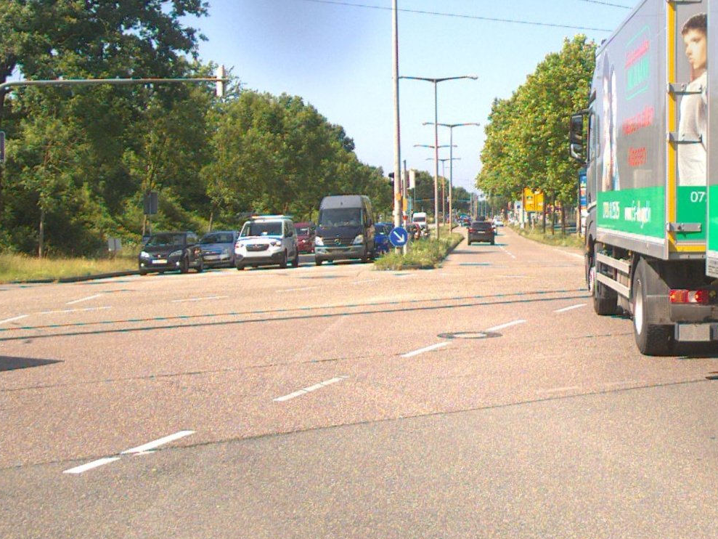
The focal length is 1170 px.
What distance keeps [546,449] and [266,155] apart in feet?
225

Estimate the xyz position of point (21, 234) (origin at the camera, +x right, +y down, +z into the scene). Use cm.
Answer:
(-1456, -149, 5319)

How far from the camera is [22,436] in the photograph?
9241mm

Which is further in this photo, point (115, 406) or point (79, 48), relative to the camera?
point (79, 48)

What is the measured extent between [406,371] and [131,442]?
366cm

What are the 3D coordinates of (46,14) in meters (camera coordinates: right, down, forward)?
(-11.89, -9.29, 46.33)

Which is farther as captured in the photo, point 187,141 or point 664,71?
point 187,141

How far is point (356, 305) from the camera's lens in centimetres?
2059

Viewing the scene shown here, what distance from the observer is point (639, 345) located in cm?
1343

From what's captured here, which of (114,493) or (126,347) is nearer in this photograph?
(114,493)

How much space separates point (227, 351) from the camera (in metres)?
14.2

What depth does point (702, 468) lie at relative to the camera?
277 inches

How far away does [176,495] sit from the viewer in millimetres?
7078

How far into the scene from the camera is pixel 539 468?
720 centimetres

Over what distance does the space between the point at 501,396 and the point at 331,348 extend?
4377 millimetres

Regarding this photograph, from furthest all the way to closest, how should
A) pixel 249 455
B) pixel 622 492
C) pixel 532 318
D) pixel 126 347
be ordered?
pixel 532 318
pixel 126 347
pixel 249 455
pixel 622 492

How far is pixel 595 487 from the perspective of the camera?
21.8 feet

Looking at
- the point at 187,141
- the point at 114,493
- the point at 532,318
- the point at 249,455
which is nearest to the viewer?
the point at 114,493

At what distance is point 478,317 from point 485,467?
33.6 ft

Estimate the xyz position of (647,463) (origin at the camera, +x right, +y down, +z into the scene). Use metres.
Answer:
(1.80, 1.16, 7.22)

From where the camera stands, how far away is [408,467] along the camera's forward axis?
749cm

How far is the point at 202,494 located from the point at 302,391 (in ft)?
13.1

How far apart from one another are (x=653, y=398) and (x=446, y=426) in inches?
77.8
